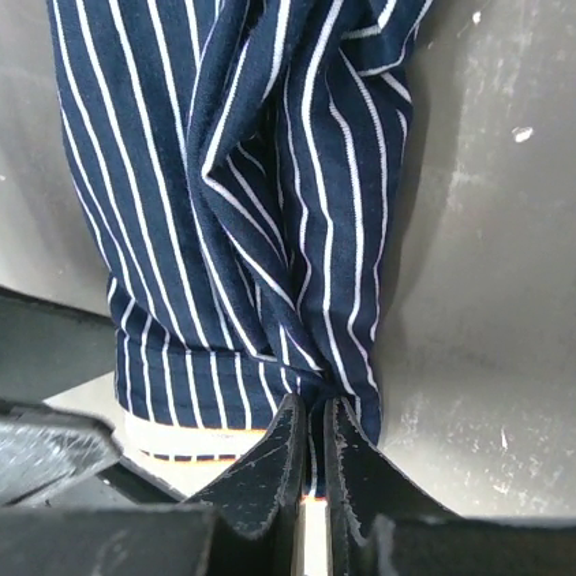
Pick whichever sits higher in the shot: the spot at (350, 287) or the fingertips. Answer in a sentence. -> In the shot, the spot at (350, 287) appears higher than the fingertips.
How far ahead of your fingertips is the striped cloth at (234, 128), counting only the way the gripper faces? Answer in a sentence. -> Projected onto the approach axis, the distance from the fingertips to the striped cloth at (234, 128) comes to 2 centimetres.
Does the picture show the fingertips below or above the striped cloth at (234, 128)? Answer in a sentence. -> The fingertips appear below the striped cloth at (234, 128) in the picture.
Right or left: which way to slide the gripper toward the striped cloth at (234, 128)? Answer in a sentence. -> Relative to the end effector, the striped cloth at (234, 128) falls on the left.
